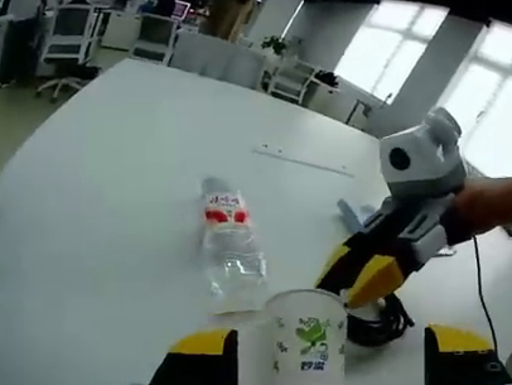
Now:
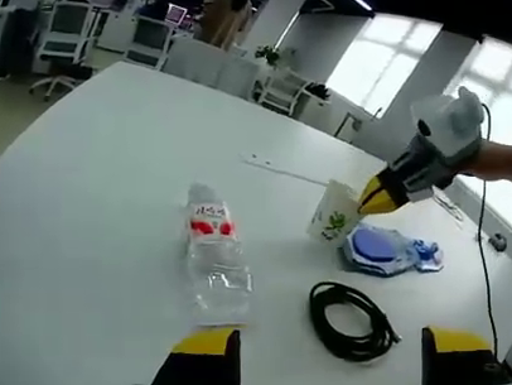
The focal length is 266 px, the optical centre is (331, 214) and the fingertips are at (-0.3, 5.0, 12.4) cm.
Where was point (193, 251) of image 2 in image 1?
[208, 240]
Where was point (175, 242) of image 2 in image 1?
[191, 232]
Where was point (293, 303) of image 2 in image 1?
[306, 287]
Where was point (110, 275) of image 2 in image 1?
[125, 267]
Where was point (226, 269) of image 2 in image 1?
[241, 256]
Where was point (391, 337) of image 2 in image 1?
[405, 321]
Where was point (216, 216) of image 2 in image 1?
[230, 205]
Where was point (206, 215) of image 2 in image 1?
[220, 204]
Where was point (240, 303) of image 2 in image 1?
[254, 289]
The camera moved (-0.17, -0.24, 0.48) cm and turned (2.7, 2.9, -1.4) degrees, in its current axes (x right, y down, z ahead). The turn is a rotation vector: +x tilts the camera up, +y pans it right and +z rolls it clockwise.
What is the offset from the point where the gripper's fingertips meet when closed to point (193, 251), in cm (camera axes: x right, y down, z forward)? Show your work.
In image 1: (208, 240)
Lens distortion: too large to triangulate
Depth by eye ≈ 21.9 cm
Right of the camera ≈ -12.6 cm
Down from the camera ≈ 3.4 cm
Offset = (right, down, depth) − fingertips = (-12.6, 3.4, 21.9) − (-0.3, 5.0, 12.4) = (-12.3, -1.6, 9.5) cm
Between the fingers? no
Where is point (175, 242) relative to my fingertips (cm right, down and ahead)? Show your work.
In image 1: (191, 232)
Lens distortion: too large to triangulate
Depth by eye ≈ 25.8 cm
Right of the camera ≈ -17.3 cm
Down from the camera ≈ 3.2 cm
Offset = (right, down, depth) − fingertips = (-17.3, 3.2, 25.8) − (-0.3, 5.0, 12.4) = (-17.0, -1.8, 13.4) cm
Between the fingers? no
